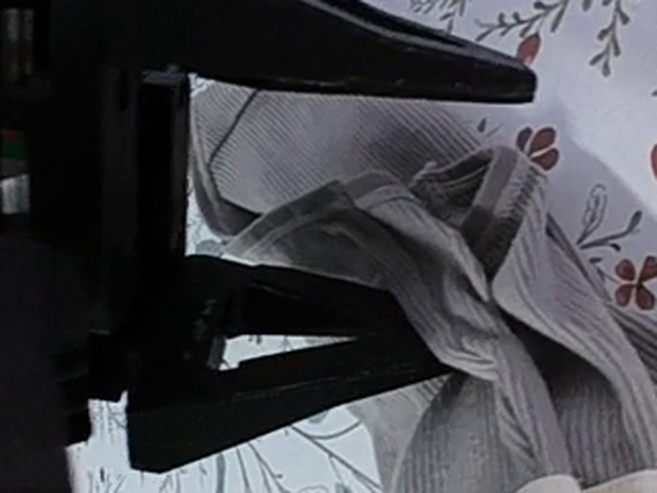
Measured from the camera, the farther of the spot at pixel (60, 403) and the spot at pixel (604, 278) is the spot at pixel (604, 278).
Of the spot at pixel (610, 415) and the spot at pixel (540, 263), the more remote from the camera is the spot at pixel (540, 263).
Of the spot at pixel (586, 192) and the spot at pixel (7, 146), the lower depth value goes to the spot at pixel (7, 146).
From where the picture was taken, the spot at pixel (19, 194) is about 11cm away.
